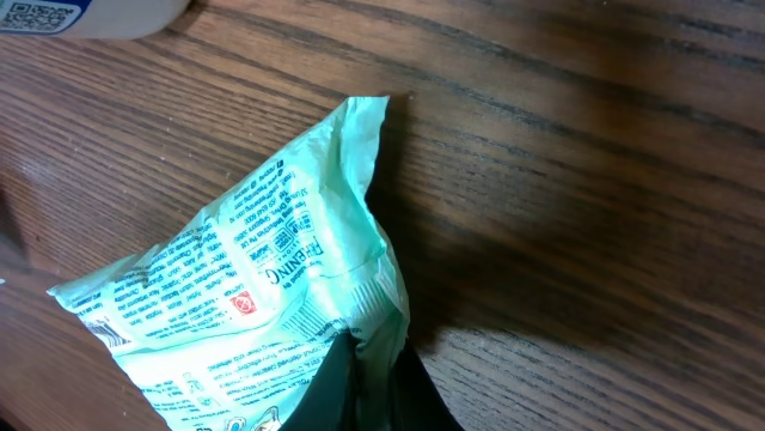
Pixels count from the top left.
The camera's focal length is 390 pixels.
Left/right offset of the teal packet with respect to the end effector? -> Left by 4.2 cm
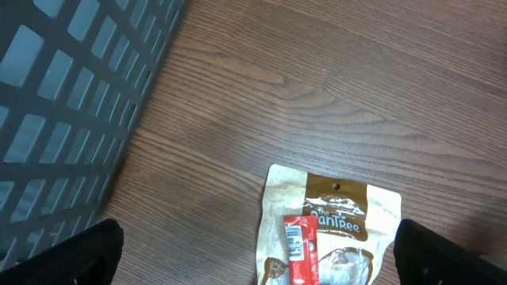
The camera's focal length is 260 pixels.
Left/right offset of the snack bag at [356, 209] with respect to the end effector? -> Right by 11.1 cm
